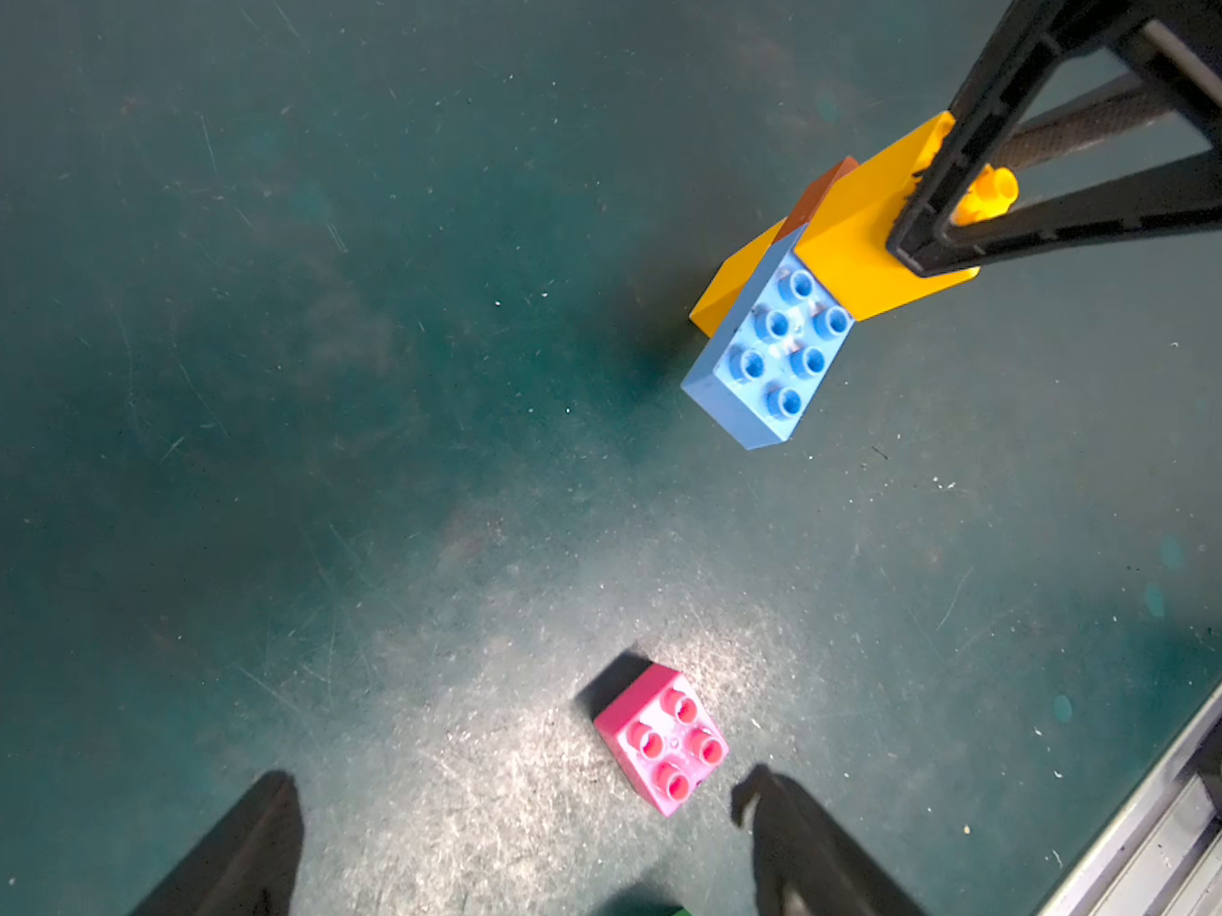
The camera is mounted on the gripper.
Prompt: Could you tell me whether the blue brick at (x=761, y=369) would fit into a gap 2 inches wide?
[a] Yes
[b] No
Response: [a]

